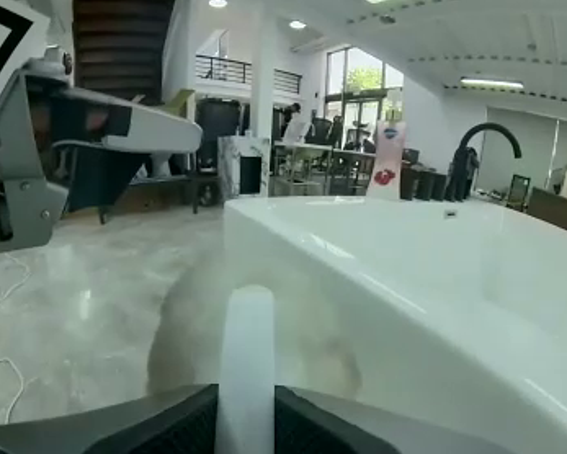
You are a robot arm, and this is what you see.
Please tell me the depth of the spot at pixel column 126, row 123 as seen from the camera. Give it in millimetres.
150 millimetres
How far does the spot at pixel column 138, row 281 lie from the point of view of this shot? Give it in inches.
45 inches
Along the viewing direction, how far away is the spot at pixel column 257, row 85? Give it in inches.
123 inches
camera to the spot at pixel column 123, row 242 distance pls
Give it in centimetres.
163 centimetres
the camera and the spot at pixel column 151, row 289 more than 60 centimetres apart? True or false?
True
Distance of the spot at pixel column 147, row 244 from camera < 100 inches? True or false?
True
